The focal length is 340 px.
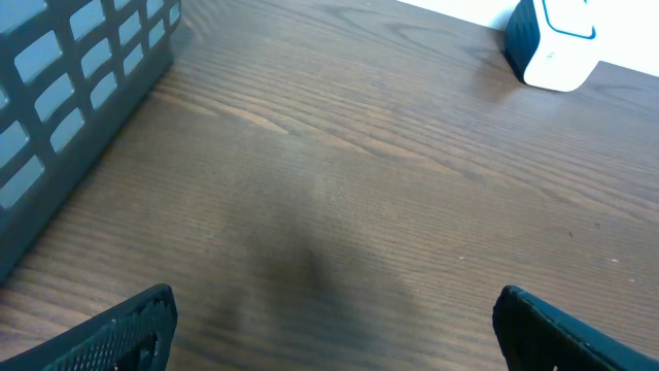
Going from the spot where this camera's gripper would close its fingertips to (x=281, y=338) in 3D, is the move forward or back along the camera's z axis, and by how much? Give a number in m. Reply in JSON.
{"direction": "forward", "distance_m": 0.091}

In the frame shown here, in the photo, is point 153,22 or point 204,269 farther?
point 153,22

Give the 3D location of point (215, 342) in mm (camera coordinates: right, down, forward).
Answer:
(-62, 84, 178)

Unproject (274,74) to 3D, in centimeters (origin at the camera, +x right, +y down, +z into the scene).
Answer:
(-5.7, -10.9, 32.7)

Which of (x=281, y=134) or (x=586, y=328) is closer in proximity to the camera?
(x=586, y=328)

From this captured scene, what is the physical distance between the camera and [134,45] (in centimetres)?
22.1

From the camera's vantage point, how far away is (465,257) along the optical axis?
24.7 cm

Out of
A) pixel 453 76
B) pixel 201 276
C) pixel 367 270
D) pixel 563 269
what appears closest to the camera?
pixel 201 276

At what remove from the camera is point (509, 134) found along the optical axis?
1.156 feet

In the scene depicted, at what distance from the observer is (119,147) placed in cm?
23.8

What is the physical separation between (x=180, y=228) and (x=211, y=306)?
5.5 cm

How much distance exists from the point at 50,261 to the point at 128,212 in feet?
0.149

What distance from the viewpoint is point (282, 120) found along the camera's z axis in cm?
29.1

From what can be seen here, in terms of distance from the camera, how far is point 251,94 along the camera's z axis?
0.303 meters

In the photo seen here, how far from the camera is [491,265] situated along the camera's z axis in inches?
9.73

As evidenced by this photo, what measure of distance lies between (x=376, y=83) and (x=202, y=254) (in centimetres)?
24.7

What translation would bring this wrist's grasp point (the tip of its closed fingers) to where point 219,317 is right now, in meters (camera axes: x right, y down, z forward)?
(-0.062, 0.040, 0.091)

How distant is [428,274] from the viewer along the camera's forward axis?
23.2 centimetres

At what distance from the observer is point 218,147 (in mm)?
258

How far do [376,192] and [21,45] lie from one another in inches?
8.54

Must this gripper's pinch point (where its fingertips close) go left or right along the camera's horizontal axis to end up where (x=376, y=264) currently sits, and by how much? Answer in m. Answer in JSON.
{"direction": "right", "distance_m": 0.031}

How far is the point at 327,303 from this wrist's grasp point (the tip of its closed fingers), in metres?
0.115

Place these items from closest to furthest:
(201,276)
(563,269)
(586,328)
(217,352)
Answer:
(586,328)
(217,352)
(201,276)
(563,269)

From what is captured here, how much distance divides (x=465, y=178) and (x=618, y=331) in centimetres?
15.2

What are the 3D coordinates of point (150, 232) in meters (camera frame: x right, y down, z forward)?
(-0.113, 0.029, 0.207)

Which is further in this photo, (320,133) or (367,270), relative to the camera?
(320,133)

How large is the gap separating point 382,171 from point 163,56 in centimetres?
20.5
